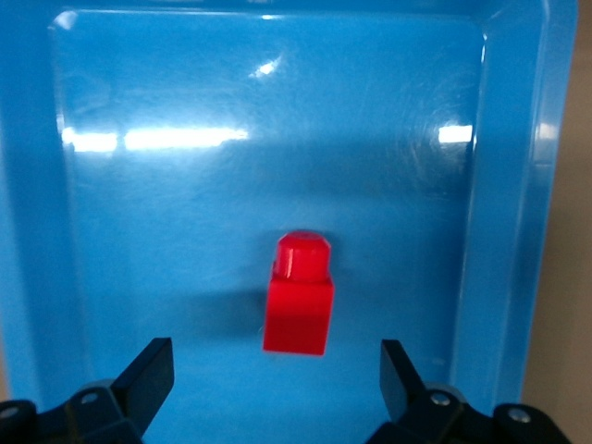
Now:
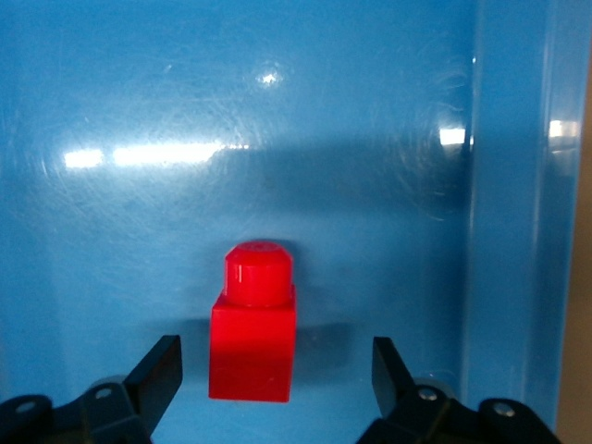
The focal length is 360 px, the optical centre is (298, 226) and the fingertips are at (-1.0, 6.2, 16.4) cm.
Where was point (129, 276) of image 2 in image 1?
[194, 254]
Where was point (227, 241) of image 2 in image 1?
[275, 230]
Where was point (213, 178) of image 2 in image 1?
[266, 178]
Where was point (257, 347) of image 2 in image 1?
[304, 312]
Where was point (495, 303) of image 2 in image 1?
[483, 289]
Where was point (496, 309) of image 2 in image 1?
[483, 294]
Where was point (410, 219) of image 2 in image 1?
[419, 214]
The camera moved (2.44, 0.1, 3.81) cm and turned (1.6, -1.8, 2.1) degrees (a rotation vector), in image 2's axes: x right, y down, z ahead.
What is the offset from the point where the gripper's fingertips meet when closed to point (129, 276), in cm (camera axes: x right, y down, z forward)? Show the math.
Match in image 1: (194, 254)
Lens distortion: small
With the camera's turn undone = (194, 254) rotated by (-1.6, 1.8, -2.1) degrees = (207, 267)
Parallax in x = 207 - 129 = 78 px
Pixels from centre = 207 - 298 = -91 px
Depth = (focal length * move right - pixels from centre * move ahead) / parallax = (360 * 2.44 - (-91) * 3.81) / 78 = (878.4 - (-346.71)) / 78 = 1225.11 / 78 = 15.7 cm
Right of the camera = (x - centre x) * depth / focal length = (129 - 298) * 15.7 / 360 = -7.4 cm
Down from the camera = (y - centre y) * depth / focal length = (276 - 226) * 15.7 / 360 = 2.2 cm
Offset = (right, down, depth) - fingertips = (-7.4, 2.2, 15.7) - (-1.0, 6.2, 16.4) = (-6.4, -4.0, -0.7) cm
Between the fingers? no
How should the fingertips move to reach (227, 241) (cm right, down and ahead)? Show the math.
Match in image 1: (275, 230)
Lens distortion: small
With the camera's turn undone = (275, 230) rotated by (-1.6, 1.8, -2.1) degrees = (287, 241)
Parallax in x = 287 - 227 = 60 px
Pixels from centre = 287 - 298 = -11 px
Depth = (focal length * move right - pixels from centre * move ahead) / parallax = (360 * 2.44 - (-11) * 3.81) / 60 = (878.4 - (-41.91)) / 60 = 920.31 / 60 = 15.3 cm
Right of the camera = (x - centre x) * depth / focal length = (227 - 298) * 15.3 / 360 = -3.0 cm
Down from the camera = (y - centre y) * depth / focal length = (241 - 226) * 15.3 / 360 = 0.6 cm
Offset = (right, down, depth) - fingertips = (-3.0, 0.6, 15.3) - (-1.0, 6.2, 16.4) = (-2.0, -5.6, -1.1) cm
Between the fingers? no
